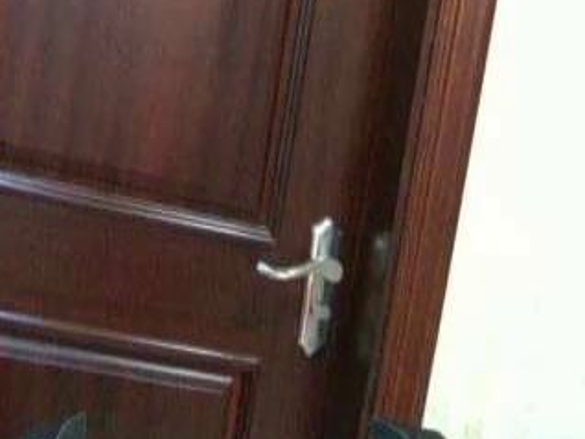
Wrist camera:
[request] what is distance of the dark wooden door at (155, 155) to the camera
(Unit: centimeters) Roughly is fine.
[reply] 75 centimeters.
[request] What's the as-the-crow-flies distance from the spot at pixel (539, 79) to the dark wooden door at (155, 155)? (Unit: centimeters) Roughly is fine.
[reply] 47 centimeters.
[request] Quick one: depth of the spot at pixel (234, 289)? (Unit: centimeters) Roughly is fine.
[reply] 80 centimeters.
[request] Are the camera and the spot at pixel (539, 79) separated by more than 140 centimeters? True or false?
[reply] False.
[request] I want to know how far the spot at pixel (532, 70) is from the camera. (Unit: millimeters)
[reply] 775 millimeters.
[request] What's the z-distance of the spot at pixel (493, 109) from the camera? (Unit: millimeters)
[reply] 768 millimeters.
